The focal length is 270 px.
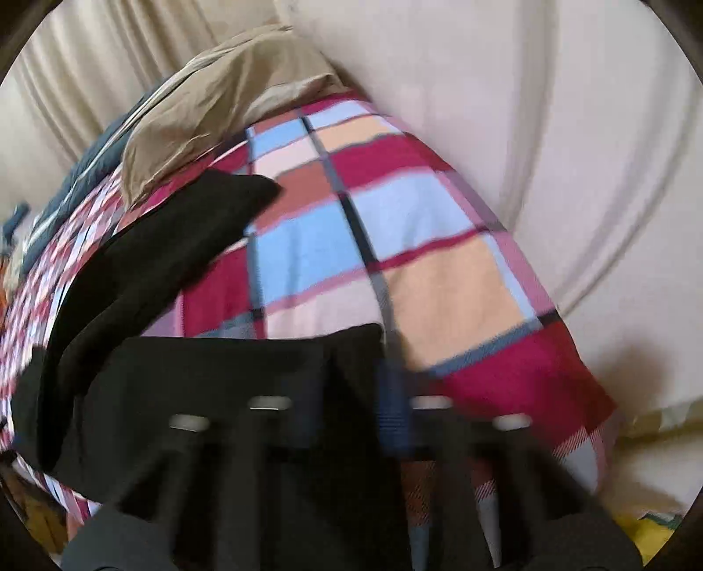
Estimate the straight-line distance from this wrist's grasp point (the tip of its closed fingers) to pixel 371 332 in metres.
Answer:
0.019

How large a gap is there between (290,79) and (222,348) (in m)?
0.293

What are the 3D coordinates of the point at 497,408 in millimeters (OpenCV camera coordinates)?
(63, 54, 98)

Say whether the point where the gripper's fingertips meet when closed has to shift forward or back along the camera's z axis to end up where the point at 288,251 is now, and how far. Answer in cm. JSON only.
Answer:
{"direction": "forward", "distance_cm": 3.2}

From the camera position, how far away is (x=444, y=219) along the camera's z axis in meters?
0.148

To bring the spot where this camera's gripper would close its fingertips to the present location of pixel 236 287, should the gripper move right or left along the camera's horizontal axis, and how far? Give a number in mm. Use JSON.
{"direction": "left", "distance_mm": 73}

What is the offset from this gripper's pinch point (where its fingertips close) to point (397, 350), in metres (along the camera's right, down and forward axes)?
(0.019, -0.007, -0.009)

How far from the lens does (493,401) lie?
100mm

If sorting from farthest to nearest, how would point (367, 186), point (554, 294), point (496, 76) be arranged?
1. point (367, 186)
2. point (554, 294)
3. point (496, 76)

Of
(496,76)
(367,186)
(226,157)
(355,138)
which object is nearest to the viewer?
(496,76)

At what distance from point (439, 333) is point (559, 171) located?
0.332ft

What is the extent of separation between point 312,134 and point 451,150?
0.128m

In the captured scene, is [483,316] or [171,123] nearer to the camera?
[483,316]

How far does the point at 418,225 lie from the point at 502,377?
9.3 centimetres

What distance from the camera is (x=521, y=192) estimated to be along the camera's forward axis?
0.131 m

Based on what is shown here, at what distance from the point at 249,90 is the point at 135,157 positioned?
0.188 meters

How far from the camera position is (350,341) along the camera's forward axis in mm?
114

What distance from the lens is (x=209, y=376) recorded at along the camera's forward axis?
0.103 meters

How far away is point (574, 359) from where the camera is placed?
0.097m

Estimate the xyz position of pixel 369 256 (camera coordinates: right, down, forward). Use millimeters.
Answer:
(9, -16, 147)

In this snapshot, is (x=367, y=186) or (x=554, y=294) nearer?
(x=554, y=294)

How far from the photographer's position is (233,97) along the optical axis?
245 millimetres

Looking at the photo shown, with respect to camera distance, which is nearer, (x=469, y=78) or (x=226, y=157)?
(x=469, y=78)

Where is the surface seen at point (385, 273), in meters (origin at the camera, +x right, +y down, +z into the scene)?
(0.017, -0.006, 0.140)

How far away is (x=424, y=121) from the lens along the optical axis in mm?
189

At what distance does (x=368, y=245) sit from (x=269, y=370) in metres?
0.085

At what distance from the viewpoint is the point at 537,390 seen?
0.315 ft
